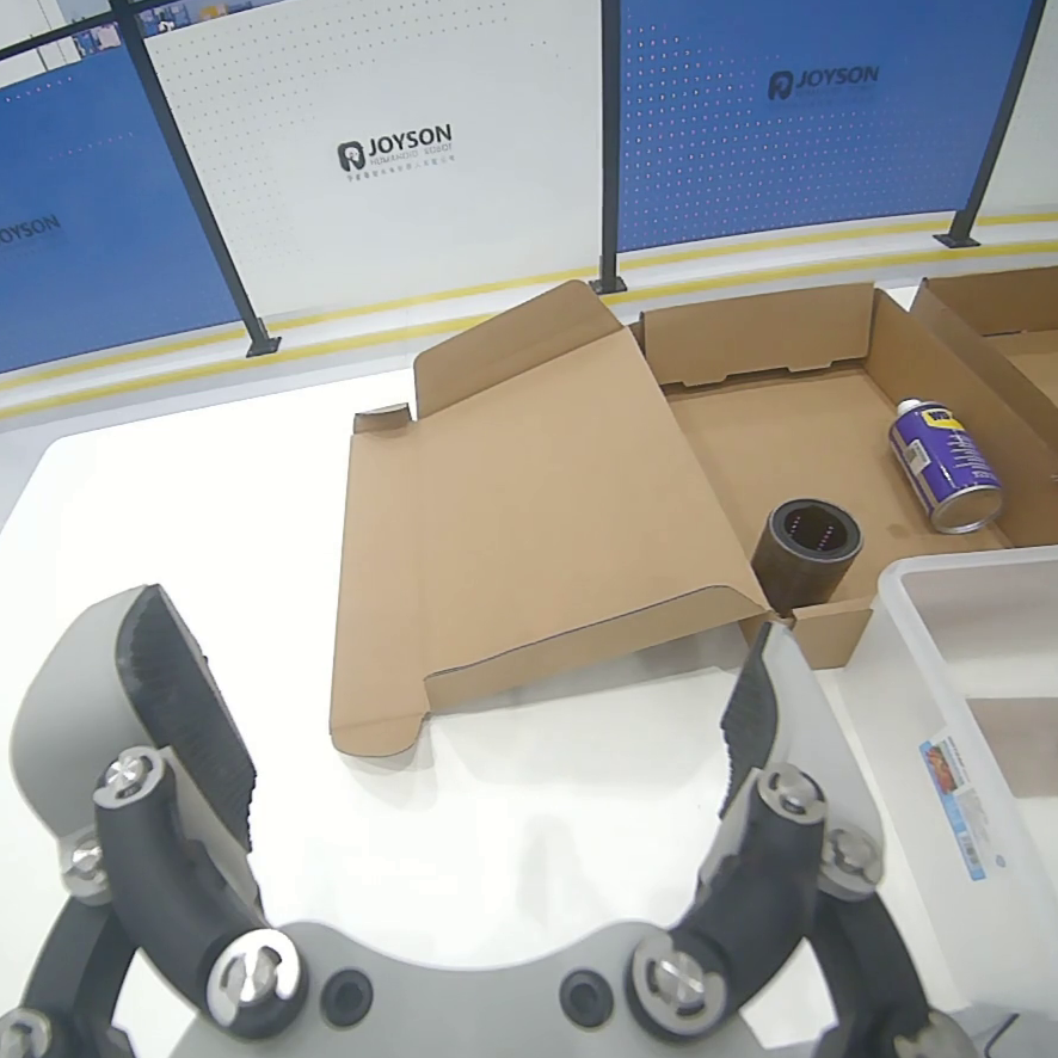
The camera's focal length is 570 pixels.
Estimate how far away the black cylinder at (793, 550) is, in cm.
31.0
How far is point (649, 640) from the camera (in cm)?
31.2
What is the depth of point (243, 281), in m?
2.27
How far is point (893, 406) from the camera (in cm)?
46.9
